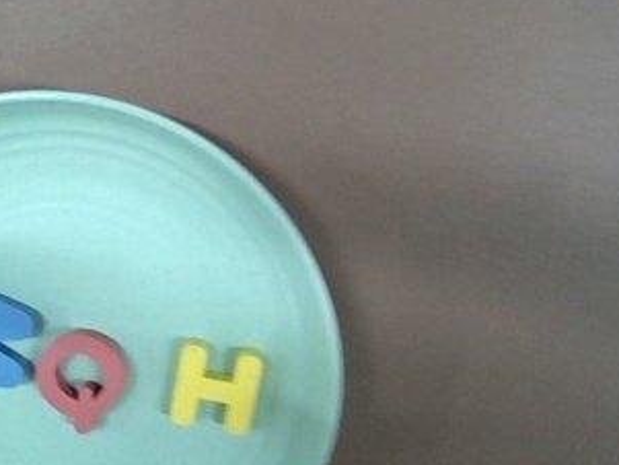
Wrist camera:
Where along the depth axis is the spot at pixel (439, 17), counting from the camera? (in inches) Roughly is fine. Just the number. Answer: 11
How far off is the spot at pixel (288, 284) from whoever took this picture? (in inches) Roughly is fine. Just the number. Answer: 11
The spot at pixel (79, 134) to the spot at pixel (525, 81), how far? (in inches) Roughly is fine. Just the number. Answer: 6
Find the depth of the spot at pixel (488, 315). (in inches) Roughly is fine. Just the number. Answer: 12
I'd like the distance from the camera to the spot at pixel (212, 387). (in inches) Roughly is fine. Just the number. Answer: 11
